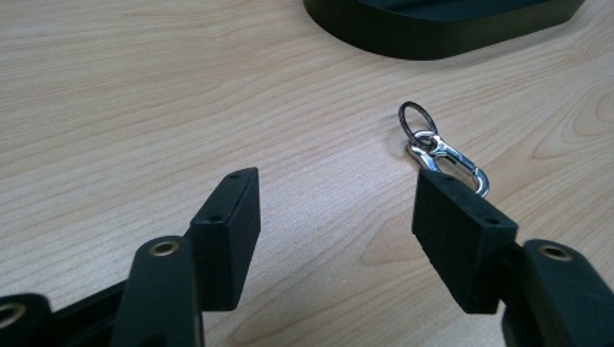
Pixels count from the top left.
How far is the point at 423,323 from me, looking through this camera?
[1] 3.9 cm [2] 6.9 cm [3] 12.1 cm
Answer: 3
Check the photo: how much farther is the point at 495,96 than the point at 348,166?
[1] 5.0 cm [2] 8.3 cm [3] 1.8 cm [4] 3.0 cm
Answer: 1
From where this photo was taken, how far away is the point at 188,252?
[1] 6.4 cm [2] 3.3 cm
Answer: 1
